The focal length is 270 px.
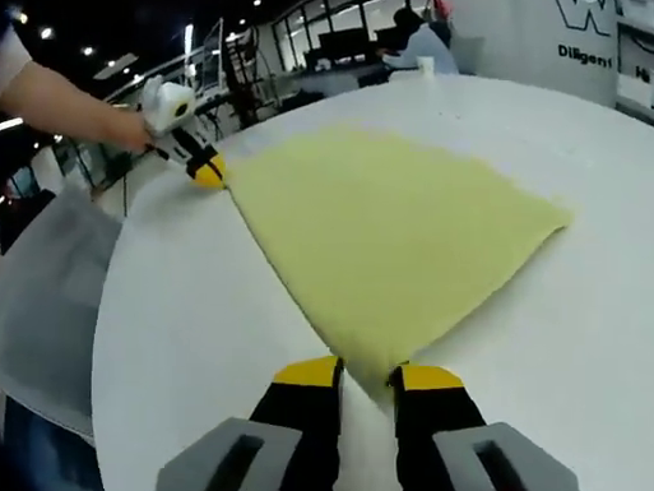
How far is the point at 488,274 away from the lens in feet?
0.46

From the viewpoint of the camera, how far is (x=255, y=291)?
0.20 metres

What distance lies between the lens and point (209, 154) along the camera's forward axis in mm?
361

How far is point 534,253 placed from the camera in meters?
0.15

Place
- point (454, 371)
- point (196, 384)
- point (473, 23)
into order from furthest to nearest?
point (473, 23) > point (196, 384) > point (454, 371)

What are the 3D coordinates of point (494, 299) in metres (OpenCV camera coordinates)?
(0.098, 0.033, 0.137)

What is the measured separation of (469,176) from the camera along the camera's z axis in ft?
0.75

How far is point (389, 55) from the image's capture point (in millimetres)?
1783

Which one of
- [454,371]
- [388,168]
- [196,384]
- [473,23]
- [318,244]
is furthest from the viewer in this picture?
[473,23]

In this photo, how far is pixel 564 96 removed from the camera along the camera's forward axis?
18.46 inches

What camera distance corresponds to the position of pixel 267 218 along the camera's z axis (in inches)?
10.44

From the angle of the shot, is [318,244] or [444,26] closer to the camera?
[318,244]

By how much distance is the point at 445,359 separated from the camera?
0.401 ft

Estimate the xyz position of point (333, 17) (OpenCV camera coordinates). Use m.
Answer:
(-0.050, -4.293, 3.763)

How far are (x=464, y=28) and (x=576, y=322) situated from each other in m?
2.73

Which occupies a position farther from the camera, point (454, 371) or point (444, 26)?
point (444, 26)

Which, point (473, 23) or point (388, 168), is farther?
point (473, 23)

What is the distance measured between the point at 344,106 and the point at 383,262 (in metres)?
0.56

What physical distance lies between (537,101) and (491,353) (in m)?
0.67

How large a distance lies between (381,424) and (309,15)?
6.45 m

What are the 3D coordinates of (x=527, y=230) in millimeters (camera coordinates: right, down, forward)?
(143, -10, 156)

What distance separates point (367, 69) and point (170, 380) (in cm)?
236.8

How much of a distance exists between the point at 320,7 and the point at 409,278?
5983mm
